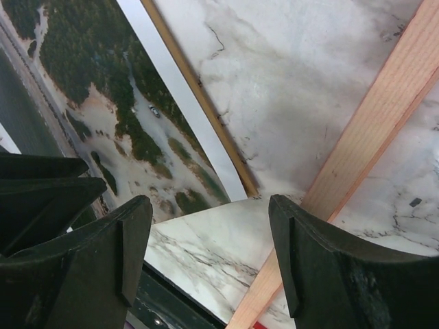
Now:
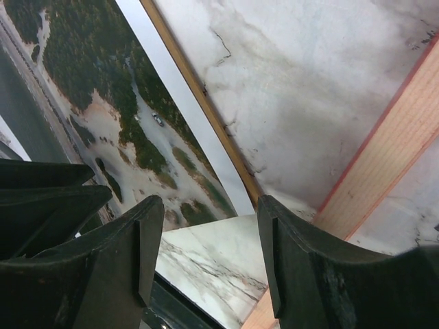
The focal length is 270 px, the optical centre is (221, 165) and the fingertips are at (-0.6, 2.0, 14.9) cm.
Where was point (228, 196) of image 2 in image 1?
[221, 183]
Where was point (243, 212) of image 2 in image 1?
[235, 198]
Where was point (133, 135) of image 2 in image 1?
[129, 127]
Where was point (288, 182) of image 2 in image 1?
[278, 167]
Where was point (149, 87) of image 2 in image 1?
[146, 80]
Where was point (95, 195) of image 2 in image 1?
[90, 186]
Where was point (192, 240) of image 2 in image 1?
[186, 230]
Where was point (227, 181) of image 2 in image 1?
[221, 168]
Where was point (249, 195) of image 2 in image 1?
[242, 182]
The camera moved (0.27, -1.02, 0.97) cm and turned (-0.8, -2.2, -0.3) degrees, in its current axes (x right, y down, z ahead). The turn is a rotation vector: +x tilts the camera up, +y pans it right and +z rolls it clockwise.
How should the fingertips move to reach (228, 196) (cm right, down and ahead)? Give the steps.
Match in image 1: (221, 183)
Lens distortion: small
Corrected for the turn = (221, 183) rotated by (0.8, 2.2, 0.3) degrees = (231, 179)
Parallax in y = 179 - 196 = -17 px
Pixels from centre = 179 - 165 = 14 px
Depth = (focal length * move down - pixels from centre * move ahead) / parallax = (270 * (-1.02) - 14 * 0.97) / (-17) = (-275.4 - 13.58) / (-17) = -288.98 / (-17) = 17.0 cm
Right of the camera = (x - centre x) * depth / focal length = (228 - 221) * 17.0 / 270 = 0.4 cm
Down from the camera = (y - centre y) * depth / focal length = (196 - 165) * 17.0 / 270 = 2.0 cm
From the fingertips = (right, down, depth) - fingertips = (0.4, 2.0, 17.0) - (-0.6, 2.0, 14.9) = (1.0, 0.0, 2.1) cm
Is that point where the fingertips would close? maybe
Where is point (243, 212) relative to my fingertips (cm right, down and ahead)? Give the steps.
Match in image 1: (235, 198)
Lens distortion: small
Corrected for the turn = (235, 198) rotated by (0.8, 2.2, 0.3) degrees = (245, 194)
Parallax in y = 194 - 212 = -18 px
Pixels from centre = 194 - 165 = 29 px
Depth = (focal length * move down - pixels from centre * move ahead) / parallax = (270 * (-1.02) - 29 * 0.97) / (-18) = (-275.4 - 28.13) / (-18) = -303.53 / (-18) = 16.9 cm
Right of the camera = (x - centre x) * depth / focal length = (243 - 221) * 16.9 / 270 = 1.4 cm
Down from the camera = (y - centre y) * depth / focal length = (212 - 165) * 16.9 / 270 = 2.9 cm
From the fingertips = (right, down, depth) - fingertips = (1.4, 2.9, 16.9) - (-0.6, 2.0, 14.9) = (2.0, 0.9, 2.0) cm
Is that point where the fingertips would close? no
